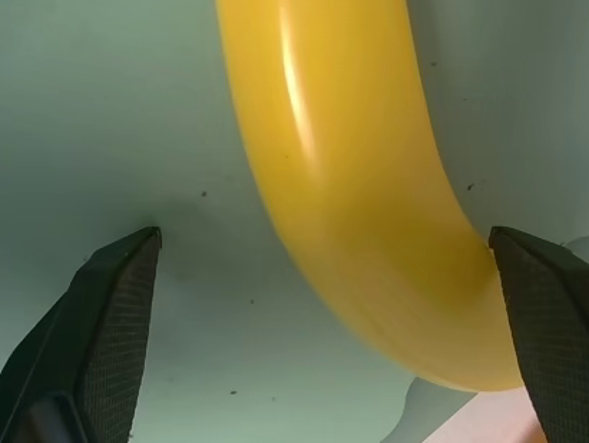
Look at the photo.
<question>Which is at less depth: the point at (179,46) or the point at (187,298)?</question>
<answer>The point at (179,46).</answer>
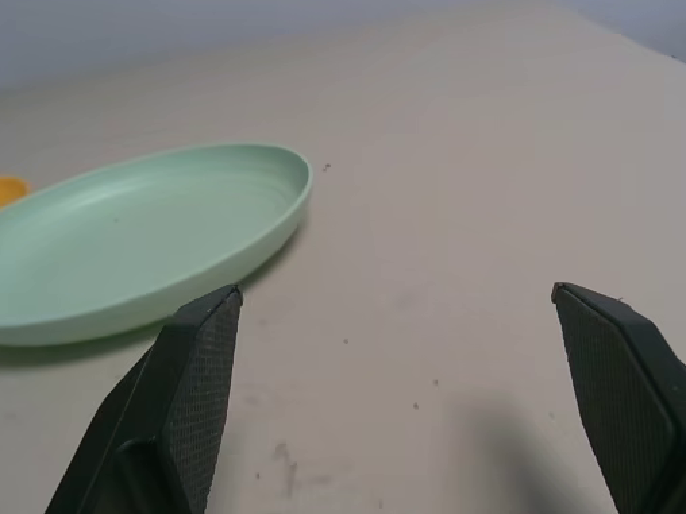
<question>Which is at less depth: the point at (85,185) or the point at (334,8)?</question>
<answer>The point at (85,185).</answer>
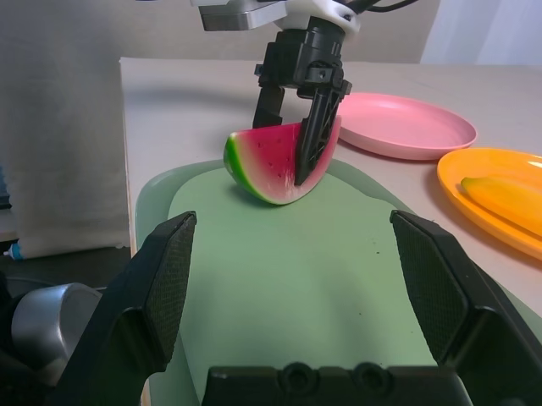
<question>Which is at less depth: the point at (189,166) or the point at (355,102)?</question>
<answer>The point at (189,166).</answer>
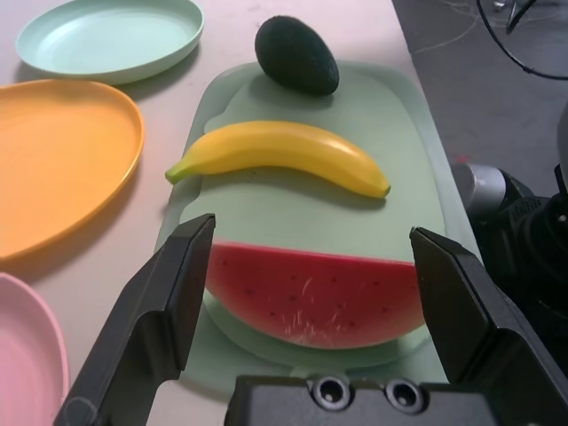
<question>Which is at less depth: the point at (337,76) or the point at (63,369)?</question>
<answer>The point at (63,369).</answer>
